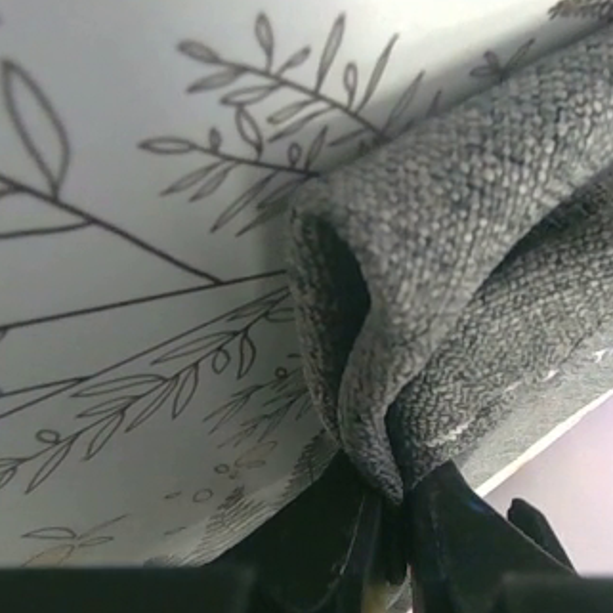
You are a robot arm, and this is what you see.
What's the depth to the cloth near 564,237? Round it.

Somewhere near 10cm.

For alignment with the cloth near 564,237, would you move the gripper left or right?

Right, no doubt.

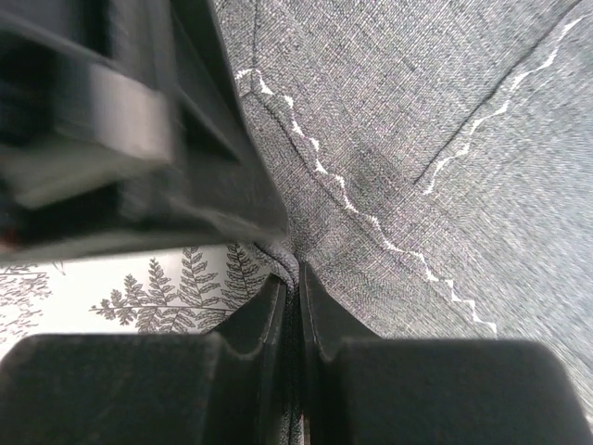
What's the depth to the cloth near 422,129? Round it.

Somewhere near 14cm.

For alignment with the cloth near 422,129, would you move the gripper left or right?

Right, no doubt.

